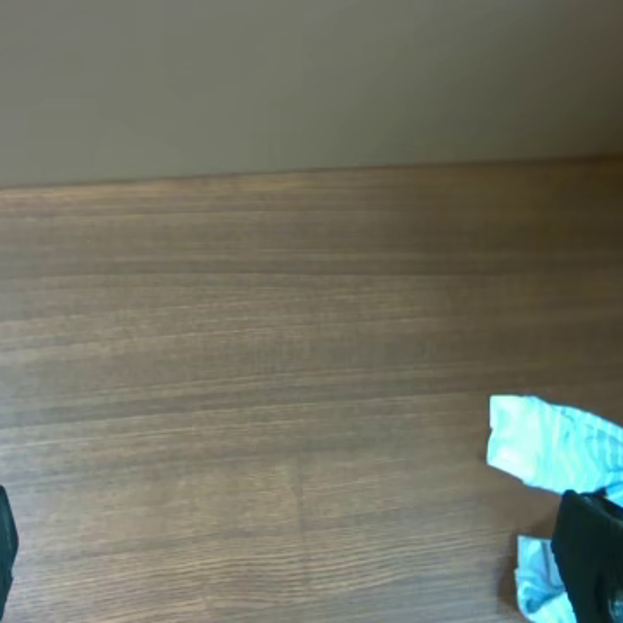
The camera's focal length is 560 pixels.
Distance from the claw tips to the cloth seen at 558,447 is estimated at 17 in.
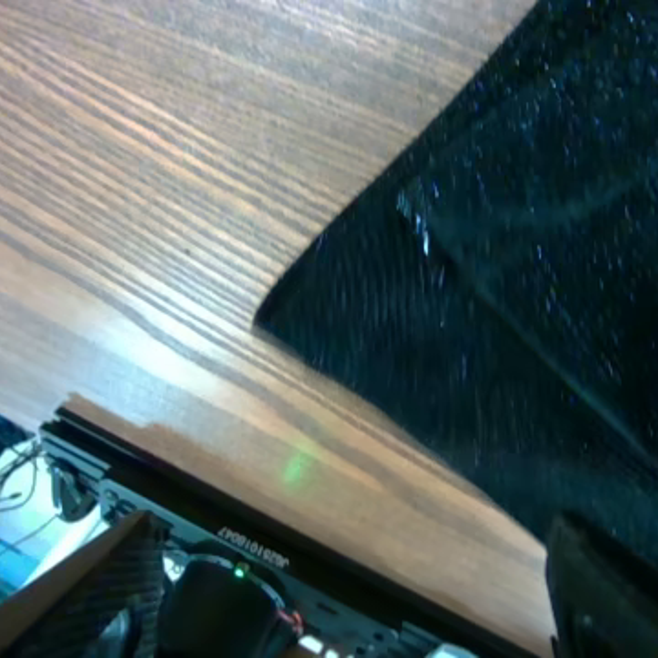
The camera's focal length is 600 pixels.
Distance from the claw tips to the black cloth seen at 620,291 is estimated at 5 in.
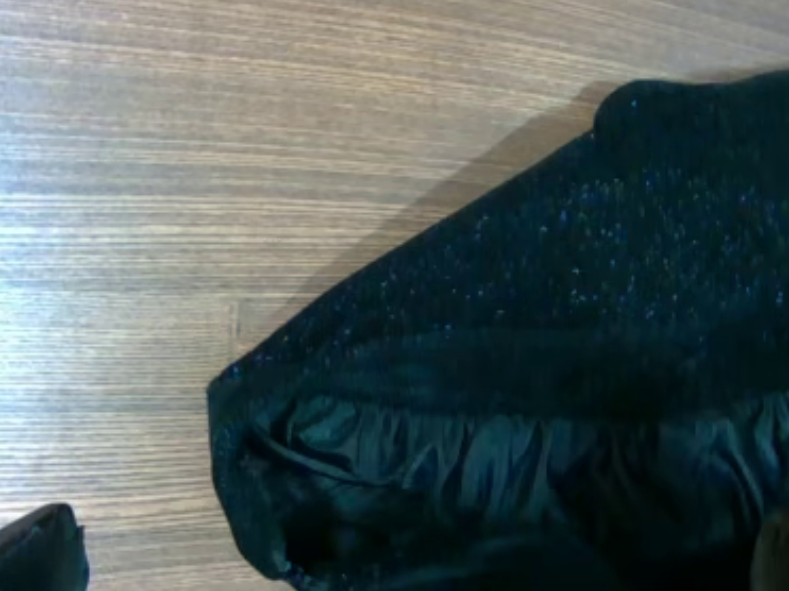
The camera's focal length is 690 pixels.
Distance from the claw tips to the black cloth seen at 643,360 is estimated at 10 in.
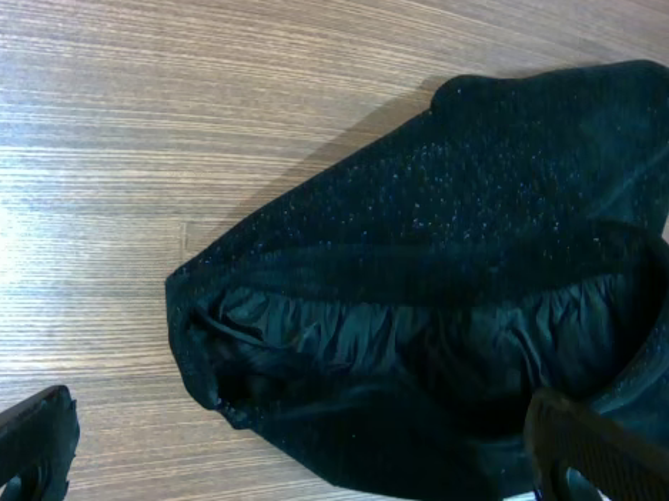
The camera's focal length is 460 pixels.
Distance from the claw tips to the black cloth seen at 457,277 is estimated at 10 in.
